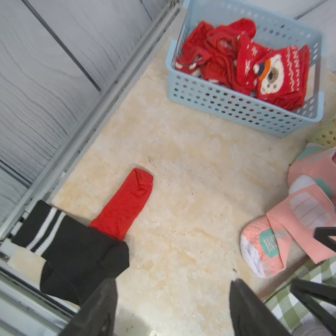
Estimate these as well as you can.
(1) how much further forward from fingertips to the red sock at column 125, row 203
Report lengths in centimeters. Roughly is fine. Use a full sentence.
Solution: Projected onto the approach axis, the distance from the fingertips to the red sock at column 125, row 203 comes to 21 cm.
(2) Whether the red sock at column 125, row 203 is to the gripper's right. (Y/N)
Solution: N
